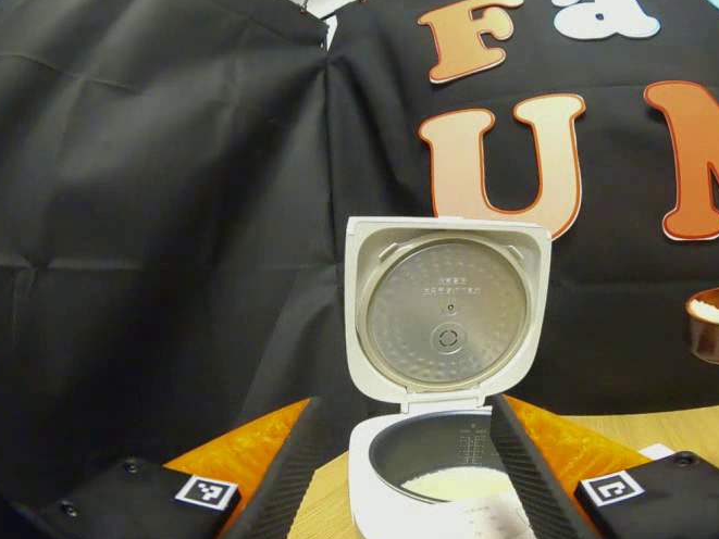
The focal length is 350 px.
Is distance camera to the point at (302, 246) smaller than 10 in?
No
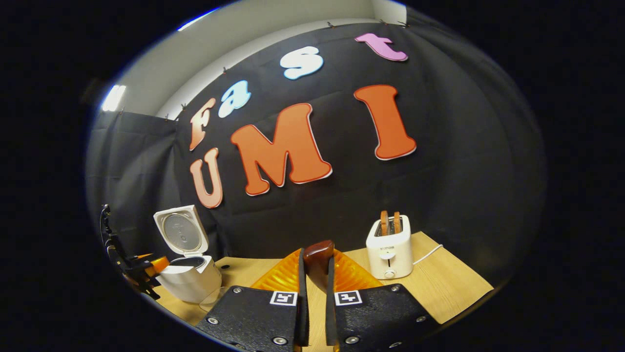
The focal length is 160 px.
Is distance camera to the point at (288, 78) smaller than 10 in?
No
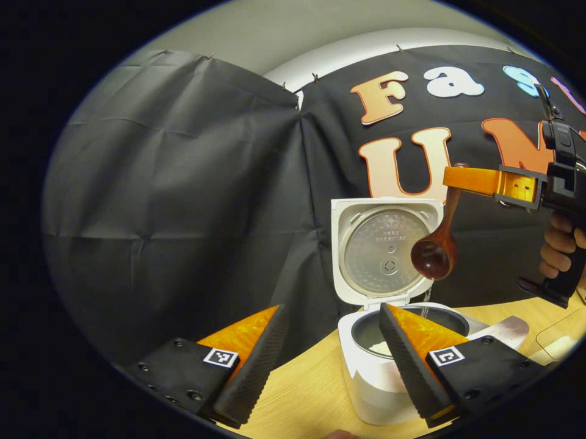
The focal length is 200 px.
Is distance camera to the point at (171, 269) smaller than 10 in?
No
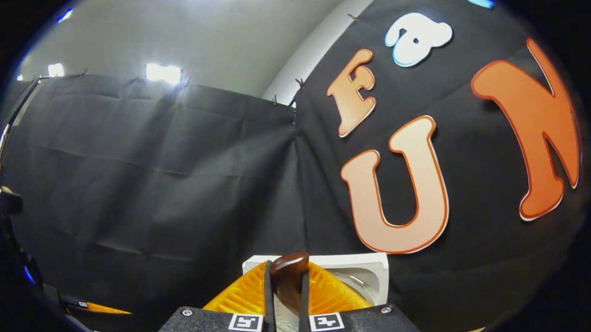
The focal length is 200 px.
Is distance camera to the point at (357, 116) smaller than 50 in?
Yes
